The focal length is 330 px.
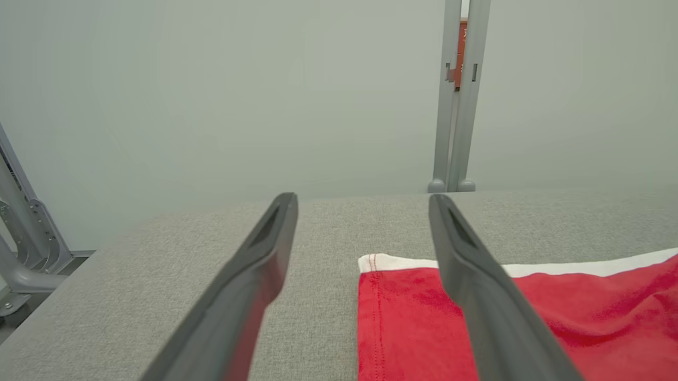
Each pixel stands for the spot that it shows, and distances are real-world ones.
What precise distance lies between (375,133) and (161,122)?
466mm

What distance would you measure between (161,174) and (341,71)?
0.480 metres

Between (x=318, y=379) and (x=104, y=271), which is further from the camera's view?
(x=104, y=271)

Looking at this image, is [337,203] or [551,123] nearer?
[337,203]

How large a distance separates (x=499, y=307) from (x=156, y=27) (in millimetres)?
762

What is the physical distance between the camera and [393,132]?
2.360 ft

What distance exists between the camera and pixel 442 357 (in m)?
0.224

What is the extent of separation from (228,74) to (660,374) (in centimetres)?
73.0

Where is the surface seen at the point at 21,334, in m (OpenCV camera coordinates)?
(-0.296, 0.134, 0.304)

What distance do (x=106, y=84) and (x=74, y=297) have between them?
52.3 cm

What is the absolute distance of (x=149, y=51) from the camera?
0.655 metres

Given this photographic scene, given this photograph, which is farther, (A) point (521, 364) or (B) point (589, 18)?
(B) point (589, 18)

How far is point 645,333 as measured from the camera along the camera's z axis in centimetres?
20.9

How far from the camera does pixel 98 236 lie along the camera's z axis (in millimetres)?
873

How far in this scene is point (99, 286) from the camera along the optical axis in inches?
13.74

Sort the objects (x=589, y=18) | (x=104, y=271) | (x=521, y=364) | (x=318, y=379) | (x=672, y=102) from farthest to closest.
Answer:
(x=672, y=102) > (x=589, y=18) > (x=104, y=271) > (x=318, y=379) > (x=521, y=364)

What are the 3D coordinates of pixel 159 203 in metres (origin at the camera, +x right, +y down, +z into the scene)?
(-0.440, 0.032, 0.821)

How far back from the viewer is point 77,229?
86.8 centimetres

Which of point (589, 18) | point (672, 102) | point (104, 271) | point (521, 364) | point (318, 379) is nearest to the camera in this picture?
point (521, 364)

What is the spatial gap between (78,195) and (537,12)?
43.07 inches

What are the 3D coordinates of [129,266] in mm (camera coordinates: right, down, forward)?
(-233, 85, 371)

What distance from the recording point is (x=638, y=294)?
0.233 metres

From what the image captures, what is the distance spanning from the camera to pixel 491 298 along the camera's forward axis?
0.234 feet
